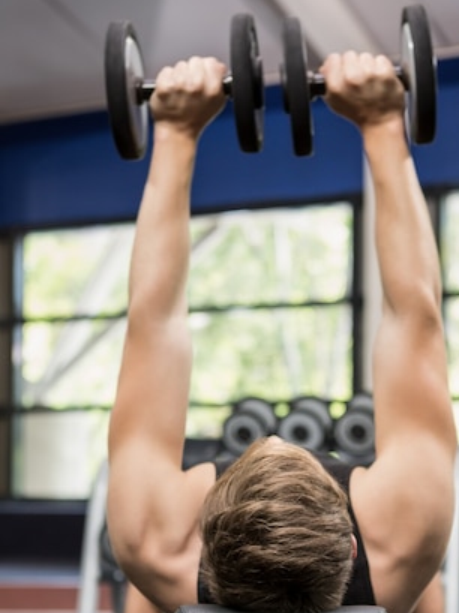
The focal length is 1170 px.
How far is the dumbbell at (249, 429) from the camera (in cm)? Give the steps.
Opposite edges: (241, 400), (240, 453)
True span ~ 19.2 cm
Span in the image = sqrt((241 - 240)**2 + (453 - 400)**2) = 53 px
Depth = focal length * true span / span in the image = 1170 * 19.2 / 53 = 423.8 cm
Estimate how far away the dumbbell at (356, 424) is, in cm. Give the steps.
Opposite edges: (357, 394), (357, 462)
True span ~ 24.1 cm
Span in the image = 462 - 394 = 68 px
Depth = focal length * true span / span in the image = 1170 * 24.1 / 68 = 414.7 cm
